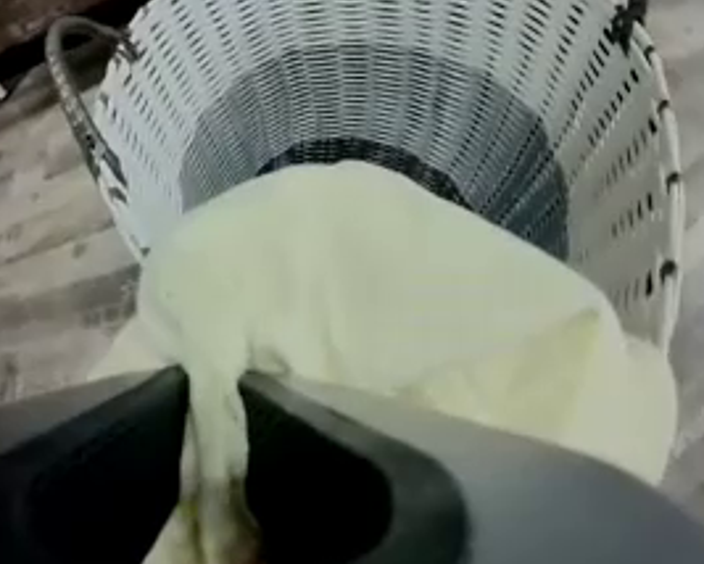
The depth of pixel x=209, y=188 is 15.1 in.
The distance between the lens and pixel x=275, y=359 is 4.7 in.
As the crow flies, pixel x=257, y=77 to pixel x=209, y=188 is 5.7 in.
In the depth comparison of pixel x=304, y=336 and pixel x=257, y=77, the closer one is pixel x=304, y=336.
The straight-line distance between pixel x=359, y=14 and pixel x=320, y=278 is 14.8 in.
